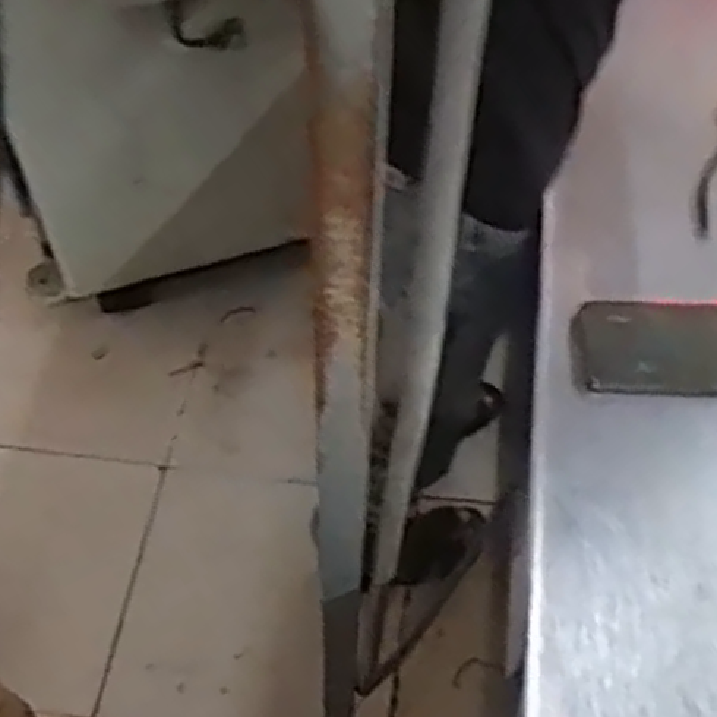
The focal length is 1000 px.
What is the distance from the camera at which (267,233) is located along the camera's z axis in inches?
69.55

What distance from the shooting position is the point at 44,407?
1693 mm

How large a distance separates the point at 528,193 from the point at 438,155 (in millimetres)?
388

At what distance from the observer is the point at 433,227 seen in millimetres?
451

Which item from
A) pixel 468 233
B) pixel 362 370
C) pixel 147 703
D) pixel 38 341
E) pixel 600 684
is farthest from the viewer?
pixel 38 341

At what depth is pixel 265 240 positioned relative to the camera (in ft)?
5.841

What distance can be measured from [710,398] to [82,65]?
1.015 meters

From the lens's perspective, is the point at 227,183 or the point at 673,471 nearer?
the point at 673,471

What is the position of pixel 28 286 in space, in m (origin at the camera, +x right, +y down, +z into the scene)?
(-0.569, -0.124, 1.734)

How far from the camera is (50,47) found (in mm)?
1348

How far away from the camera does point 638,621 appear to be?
0.599m

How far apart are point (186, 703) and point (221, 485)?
345mm

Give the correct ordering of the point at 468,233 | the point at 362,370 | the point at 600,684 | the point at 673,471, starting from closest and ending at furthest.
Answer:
the point at 362,370, the point at 600,684, the point at 673,471, the point at 468,233

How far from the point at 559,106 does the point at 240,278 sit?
113.0 centimetres

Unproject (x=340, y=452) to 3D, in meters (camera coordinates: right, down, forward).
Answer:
(-0.011, 0.056, 0.591)

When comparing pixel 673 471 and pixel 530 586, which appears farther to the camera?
pixel 673 471

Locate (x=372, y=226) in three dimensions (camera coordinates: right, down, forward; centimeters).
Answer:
(0.6, -5.8, 44.4)

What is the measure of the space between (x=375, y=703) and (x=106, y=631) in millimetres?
414

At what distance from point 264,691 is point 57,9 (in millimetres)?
940

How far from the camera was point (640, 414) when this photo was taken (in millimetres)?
707

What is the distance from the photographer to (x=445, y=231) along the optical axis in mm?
455

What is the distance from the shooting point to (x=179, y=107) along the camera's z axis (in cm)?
148.4

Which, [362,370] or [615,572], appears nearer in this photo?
[362,370]
